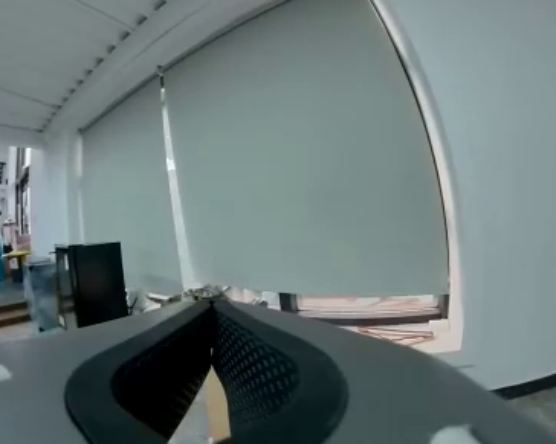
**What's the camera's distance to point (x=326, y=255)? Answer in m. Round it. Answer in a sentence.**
Measured from the camera, point (x=326, y=255) is 1.33 m away.

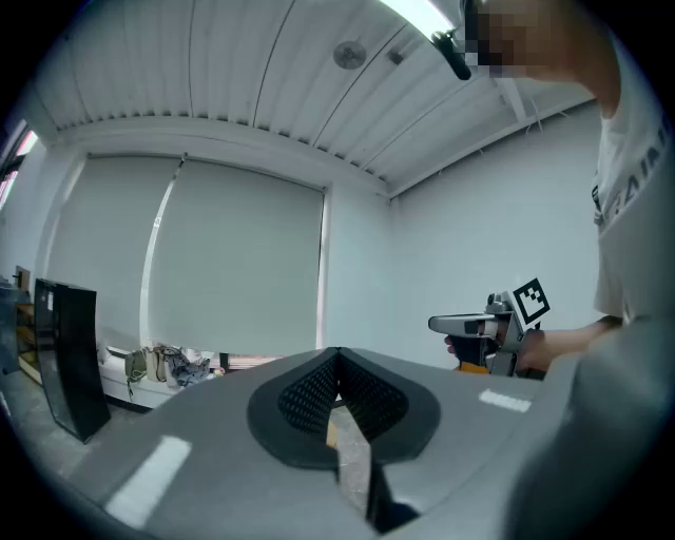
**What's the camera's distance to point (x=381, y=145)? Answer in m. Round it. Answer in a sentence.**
Measured from the camera, point (x=381, y=145) is 1.57 m away.

